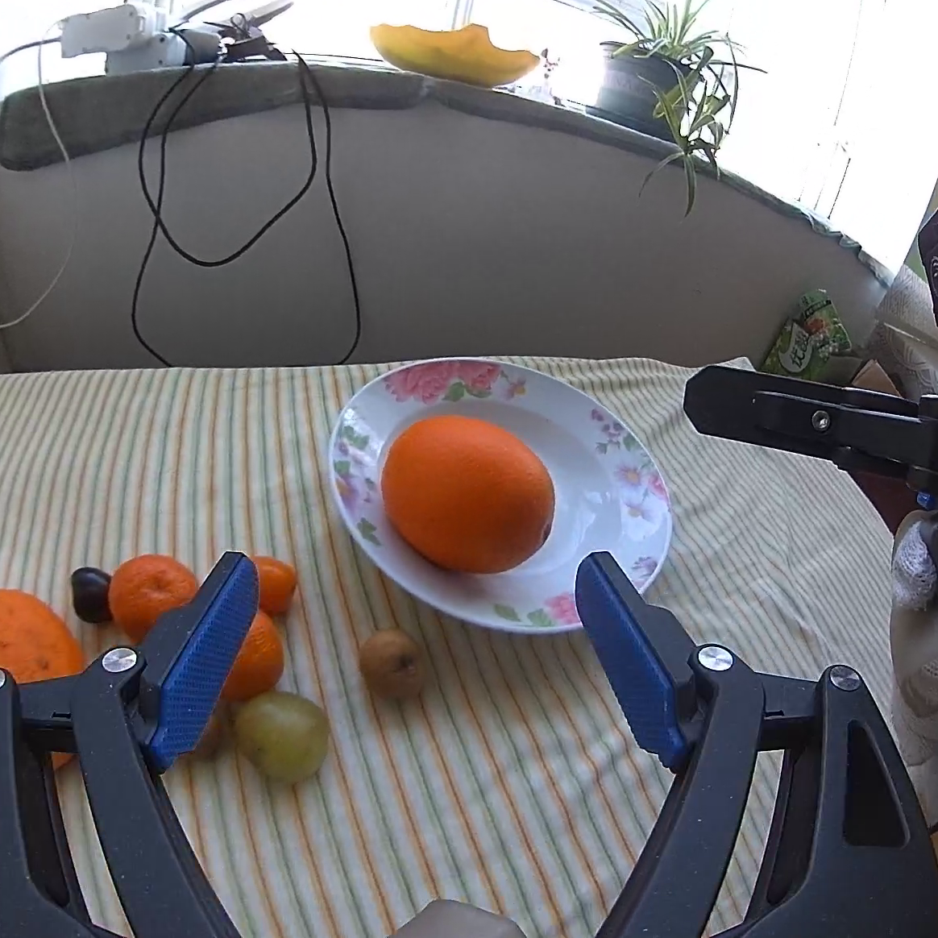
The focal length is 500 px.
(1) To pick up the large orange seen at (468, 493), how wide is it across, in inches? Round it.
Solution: 3 in.
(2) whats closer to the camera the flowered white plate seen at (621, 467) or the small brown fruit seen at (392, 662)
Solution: The small brown fruit.
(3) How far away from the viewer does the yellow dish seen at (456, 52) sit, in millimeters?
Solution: 366 mm.
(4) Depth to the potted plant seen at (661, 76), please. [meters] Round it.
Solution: 0.39 m.
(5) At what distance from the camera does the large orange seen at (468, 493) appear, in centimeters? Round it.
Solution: 19 cm.
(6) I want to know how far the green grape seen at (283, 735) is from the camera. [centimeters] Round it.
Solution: 14 cm.
